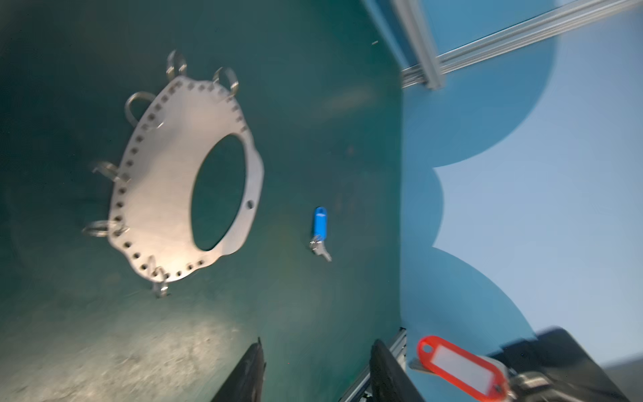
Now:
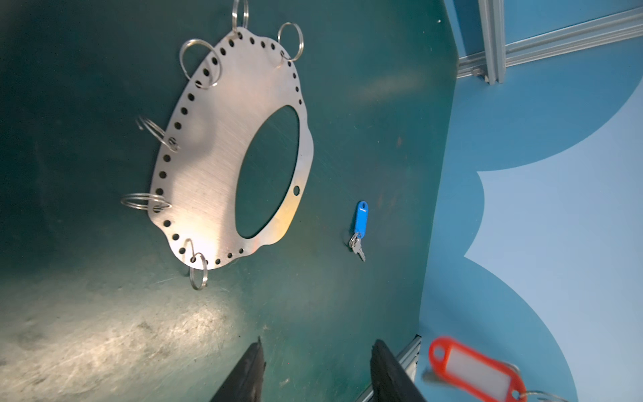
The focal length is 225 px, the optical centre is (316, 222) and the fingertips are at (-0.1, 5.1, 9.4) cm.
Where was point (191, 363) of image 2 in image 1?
[162, 367]
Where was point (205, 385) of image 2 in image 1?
[180, 388]
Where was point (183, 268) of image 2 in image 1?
[146, 282]
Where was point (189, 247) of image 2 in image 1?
[150, 263]
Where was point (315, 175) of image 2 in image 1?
[268, 189]
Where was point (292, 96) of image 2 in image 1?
[235, 126]
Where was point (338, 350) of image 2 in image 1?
[314, 348]
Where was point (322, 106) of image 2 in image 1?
[269, 129]
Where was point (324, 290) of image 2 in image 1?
[292, 292]
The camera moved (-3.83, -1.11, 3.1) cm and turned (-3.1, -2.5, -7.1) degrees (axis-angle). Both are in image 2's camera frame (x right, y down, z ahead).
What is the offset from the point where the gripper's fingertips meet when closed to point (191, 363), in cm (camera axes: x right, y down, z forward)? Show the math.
In image 1: (162, 367)
Lens distortion: small
Without the rotation = (162, 367) rotated by (3.1, 2.5, 7.1) degrees = (165, 328)
Shift in y = 328 - 363 = -35 px
Pixels from centre = 328 - 222 = 106 px
Depth = (focal length * move down - pixels from centre * move ahead) / shift = (225 * (-1.11) - 106 * 3.1) / (-35) = (-249.75 - 328.6) / (-35) = -578.35 / (-35) = 16.5 cm
Right of the camera ≈ -9.2 cm
Down from the camera ≈ 9.6 cm
From the fingertips = (right, down, depth) - fingertips = (-9.2, 9.6, 16.5) - (-0.1, 5.1, 9.4) = (-9.1, 4.5, 7.1) cm
Would closing now pinch that exact spot? no
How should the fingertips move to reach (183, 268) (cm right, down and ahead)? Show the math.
In image 1: (146, 282)
Lens distortion: small
Without the rotation = (146, 282) rotated by (3.1, 2.5, 7.1) degrees = (157, 248)
Shift in x = 157 - 183 = -26 px
Pixels from centre = 157 - 316 = -159 px
Depth = (focal length * move right - pixels from centre * move ahead) / shift = (225 * (-3.83) - (-159) * 3.1) / (-26) = (-861.75 - (-492.9)) / (-26) = -368.85 / (-26) = 14.2 cm
Right of the camera ≈ -8.4 cm
Down from the camera ≈ 2.6 cm
From the fingertips = (right, down, depth) - fingertips = (-8.4, 2.6, 14.2) - (-0.1, 5.1, 9.4) = (-8.3, -2.5, 4.8) cm
Would closing now pinch that exact spot? no
